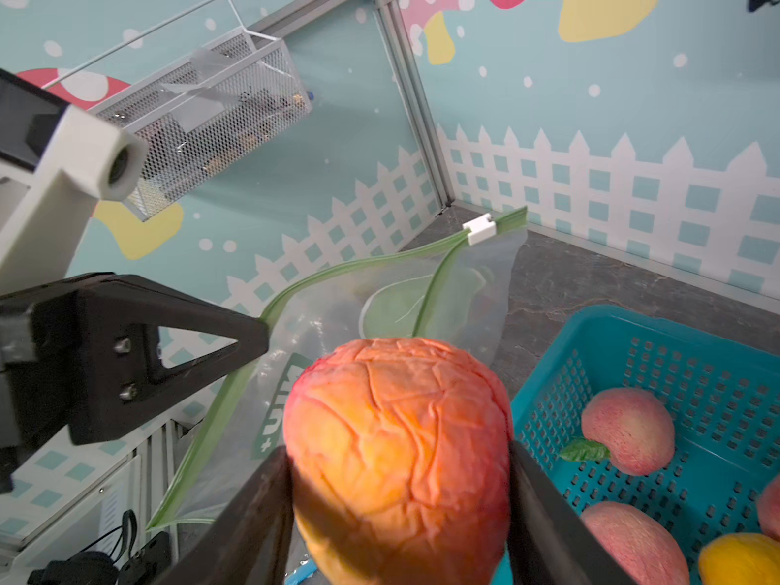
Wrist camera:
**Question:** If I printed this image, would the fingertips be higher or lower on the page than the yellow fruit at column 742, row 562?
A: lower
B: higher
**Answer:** B

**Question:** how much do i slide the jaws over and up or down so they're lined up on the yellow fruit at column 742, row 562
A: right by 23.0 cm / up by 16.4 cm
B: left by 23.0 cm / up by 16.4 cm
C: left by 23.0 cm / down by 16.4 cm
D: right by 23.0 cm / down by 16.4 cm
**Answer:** D

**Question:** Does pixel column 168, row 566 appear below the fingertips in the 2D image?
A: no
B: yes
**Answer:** B

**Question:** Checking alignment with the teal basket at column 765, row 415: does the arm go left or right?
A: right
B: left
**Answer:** A

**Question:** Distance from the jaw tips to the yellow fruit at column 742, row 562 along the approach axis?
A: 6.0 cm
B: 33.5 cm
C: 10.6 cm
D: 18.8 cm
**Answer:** A

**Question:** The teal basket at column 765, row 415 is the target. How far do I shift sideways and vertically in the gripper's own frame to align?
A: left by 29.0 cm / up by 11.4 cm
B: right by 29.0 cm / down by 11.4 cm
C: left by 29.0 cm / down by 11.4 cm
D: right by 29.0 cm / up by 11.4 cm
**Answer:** B

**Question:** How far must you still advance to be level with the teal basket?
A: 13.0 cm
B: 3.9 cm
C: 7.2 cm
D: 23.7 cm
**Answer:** A

